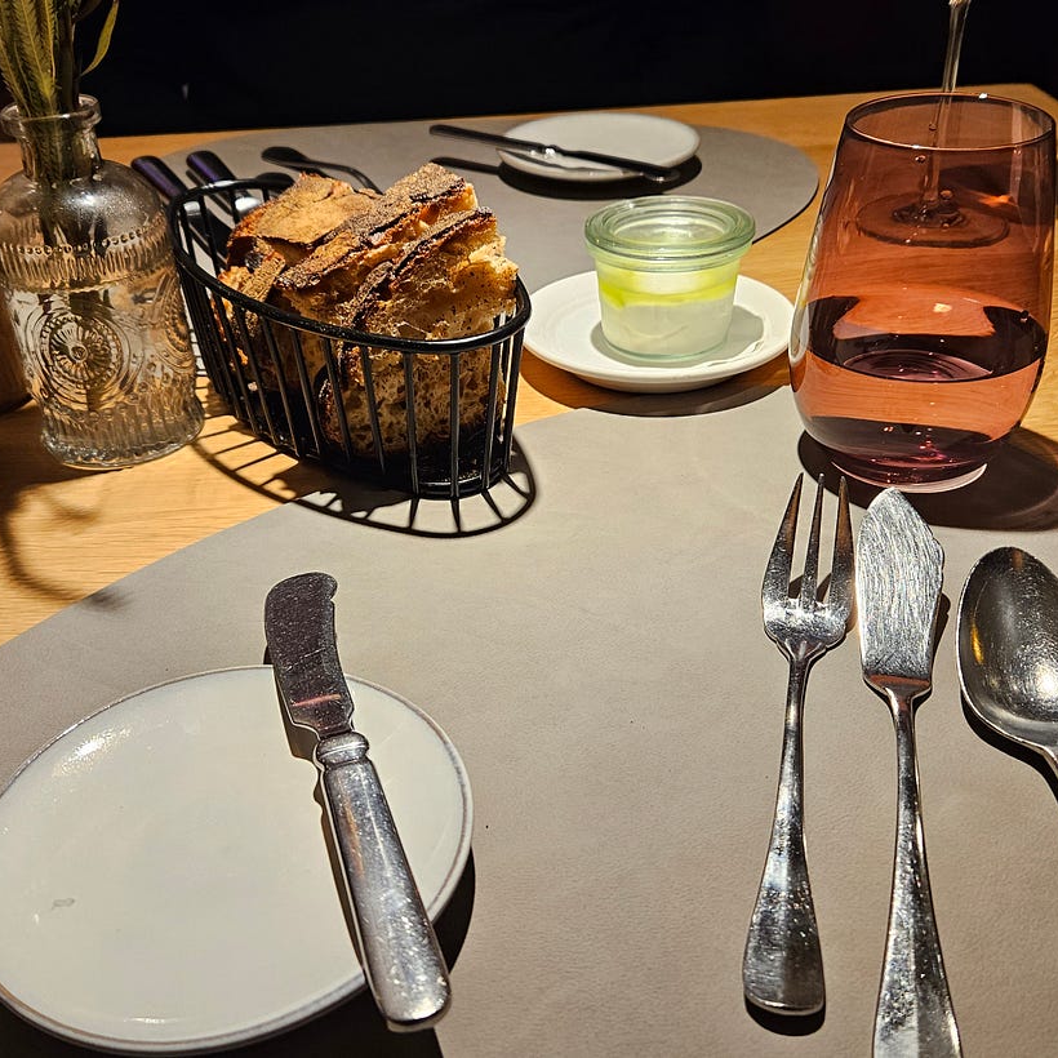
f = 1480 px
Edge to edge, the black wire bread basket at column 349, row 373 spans 14.2 cm.
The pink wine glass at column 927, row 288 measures 8.4 cm across.
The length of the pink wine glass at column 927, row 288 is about 13.5 cm.
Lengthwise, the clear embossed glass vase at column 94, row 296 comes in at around 13.0 cm.
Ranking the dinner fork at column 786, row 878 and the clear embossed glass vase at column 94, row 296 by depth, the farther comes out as the clear embossed glass vase.
